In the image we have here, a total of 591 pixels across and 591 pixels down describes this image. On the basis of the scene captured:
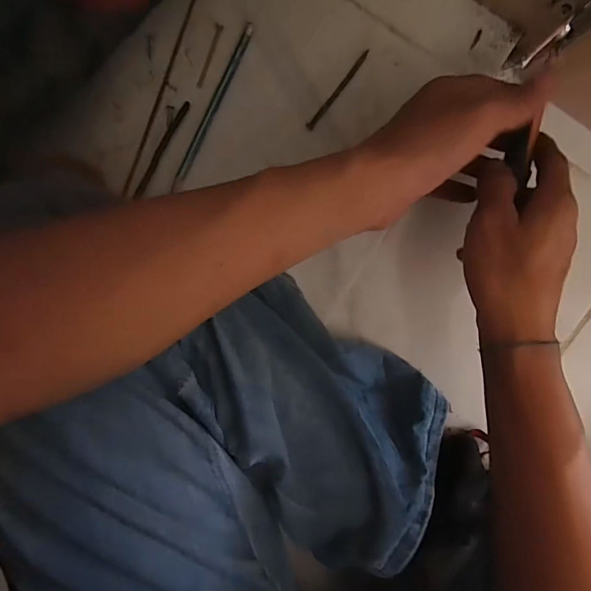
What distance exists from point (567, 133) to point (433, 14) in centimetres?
15.9

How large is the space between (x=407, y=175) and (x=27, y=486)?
290 mm

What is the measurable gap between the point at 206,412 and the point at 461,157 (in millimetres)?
223

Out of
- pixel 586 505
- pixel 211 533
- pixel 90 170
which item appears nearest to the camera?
pixel 586 505

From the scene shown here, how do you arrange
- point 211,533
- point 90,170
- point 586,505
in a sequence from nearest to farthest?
point 586,505, point 211,533, point 90,170

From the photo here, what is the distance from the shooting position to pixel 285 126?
1.158ft

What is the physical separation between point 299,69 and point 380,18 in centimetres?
7.7

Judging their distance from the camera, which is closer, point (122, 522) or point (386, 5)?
point (122, 522)

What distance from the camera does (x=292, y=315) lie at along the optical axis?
35.0 cm

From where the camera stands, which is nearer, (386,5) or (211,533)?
(211,533)

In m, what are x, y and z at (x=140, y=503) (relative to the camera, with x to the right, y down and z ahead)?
(-0.095, 0.128, 0.253)

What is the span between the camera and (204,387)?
27.5cm

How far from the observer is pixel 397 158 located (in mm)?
234

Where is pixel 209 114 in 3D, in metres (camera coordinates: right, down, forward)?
(-0.075, -0.158, 0.357)

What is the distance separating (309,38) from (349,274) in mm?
201

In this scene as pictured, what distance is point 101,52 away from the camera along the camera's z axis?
1.103ft

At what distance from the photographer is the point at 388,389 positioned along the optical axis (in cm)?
37.3

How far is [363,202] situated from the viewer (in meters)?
0.242

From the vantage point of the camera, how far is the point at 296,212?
8.77 inches

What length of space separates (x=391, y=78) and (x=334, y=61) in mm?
50

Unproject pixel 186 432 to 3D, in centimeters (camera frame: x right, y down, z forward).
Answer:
(-7.0, 8.8, 26.5)

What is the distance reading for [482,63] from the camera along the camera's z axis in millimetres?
342

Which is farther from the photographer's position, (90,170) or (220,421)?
(90,170)
